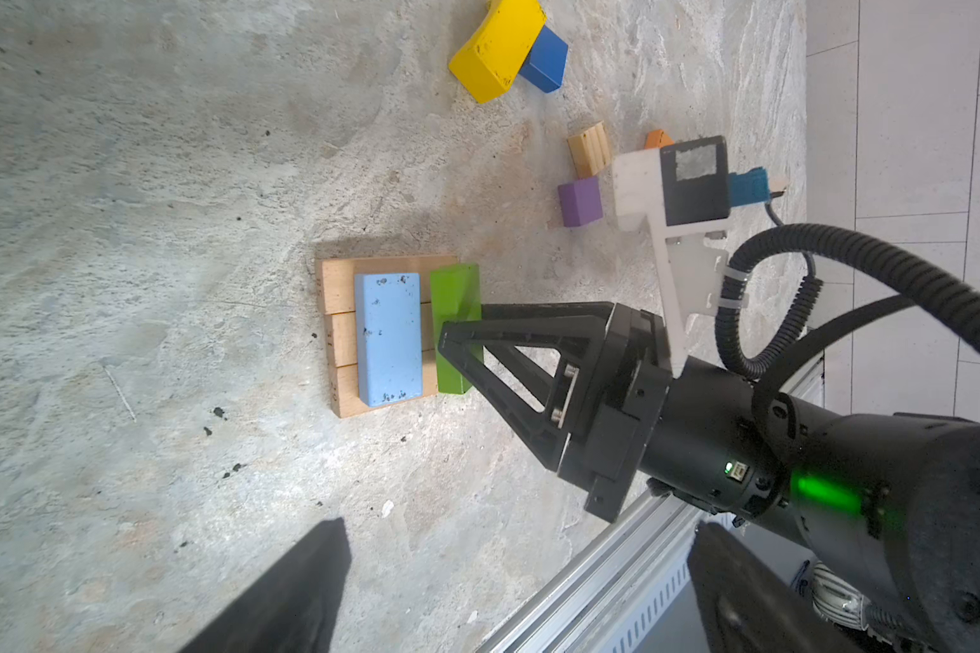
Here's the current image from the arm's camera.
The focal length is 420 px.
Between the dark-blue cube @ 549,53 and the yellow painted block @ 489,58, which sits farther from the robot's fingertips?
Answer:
The dark-blue cube.
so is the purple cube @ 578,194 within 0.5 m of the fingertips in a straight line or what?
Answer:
Yep.
